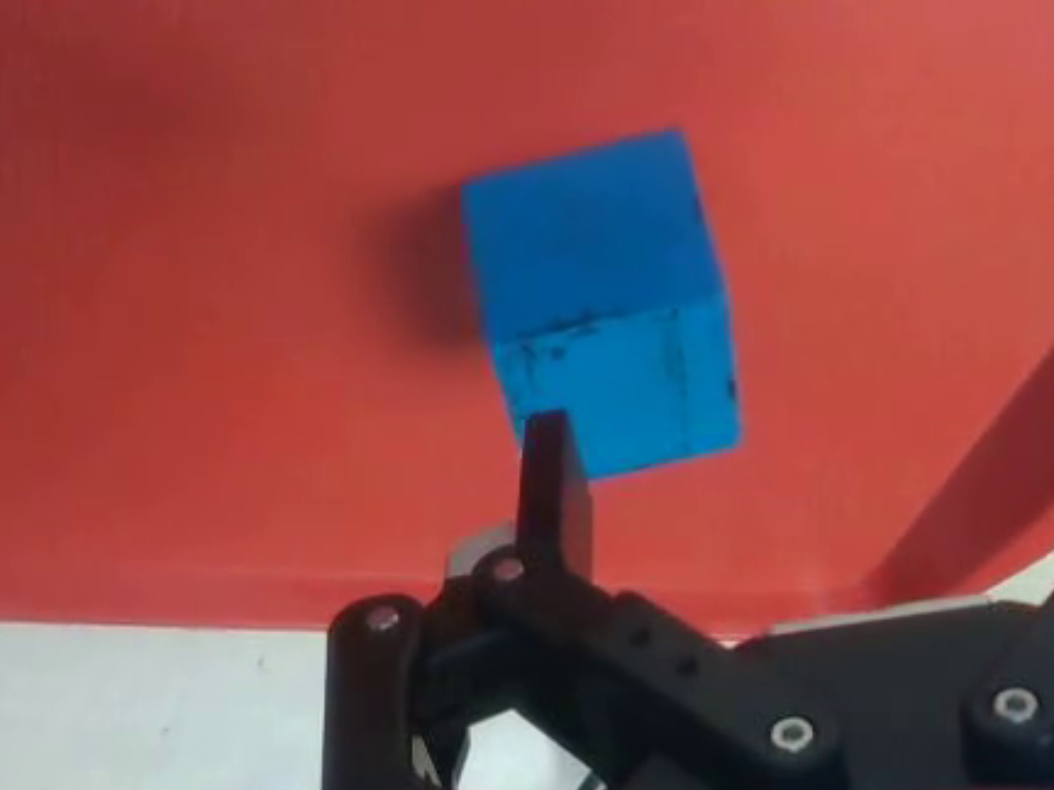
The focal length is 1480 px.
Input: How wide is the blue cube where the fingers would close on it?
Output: about 4.6 cm
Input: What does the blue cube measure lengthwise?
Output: about 6.6 cm
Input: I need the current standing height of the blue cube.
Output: about 5.6 cm
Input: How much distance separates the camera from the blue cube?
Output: about 29.0 cm
